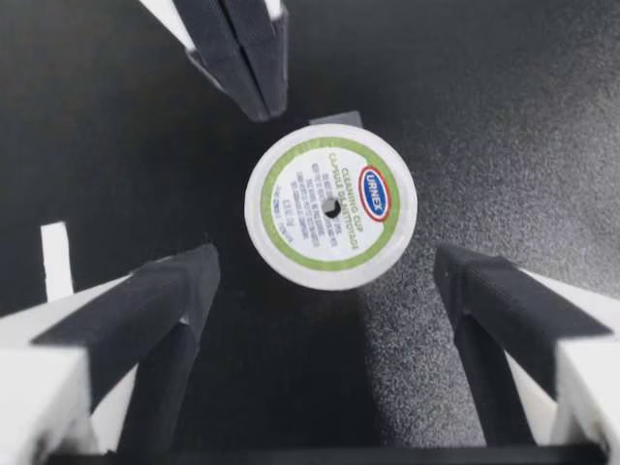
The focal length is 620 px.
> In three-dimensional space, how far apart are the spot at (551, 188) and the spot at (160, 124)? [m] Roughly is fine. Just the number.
0.14
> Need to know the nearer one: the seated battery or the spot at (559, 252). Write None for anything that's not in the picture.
None
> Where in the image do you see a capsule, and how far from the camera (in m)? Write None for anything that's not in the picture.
(331, 205), 0.18 m
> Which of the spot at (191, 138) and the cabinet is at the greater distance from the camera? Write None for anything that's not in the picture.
None
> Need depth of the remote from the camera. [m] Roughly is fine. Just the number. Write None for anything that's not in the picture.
None
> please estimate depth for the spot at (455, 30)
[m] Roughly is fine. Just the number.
0.23
